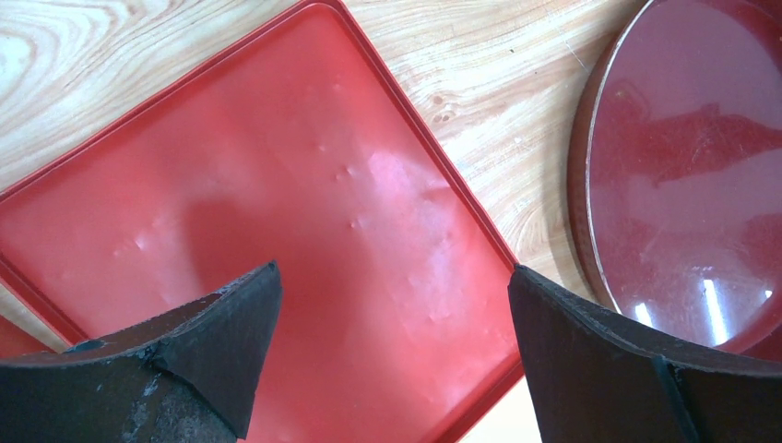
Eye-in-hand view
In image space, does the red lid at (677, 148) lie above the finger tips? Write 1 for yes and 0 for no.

1

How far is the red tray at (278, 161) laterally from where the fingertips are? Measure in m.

left by 0.062

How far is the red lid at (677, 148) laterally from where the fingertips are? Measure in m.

right by 0.208

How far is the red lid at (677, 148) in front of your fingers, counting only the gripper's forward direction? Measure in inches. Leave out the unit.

5.9

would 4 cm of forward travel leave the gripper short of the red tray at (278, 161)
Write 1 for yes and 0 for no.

1

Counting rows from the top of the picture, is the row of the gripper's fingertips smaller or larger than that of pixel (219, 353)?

smaller

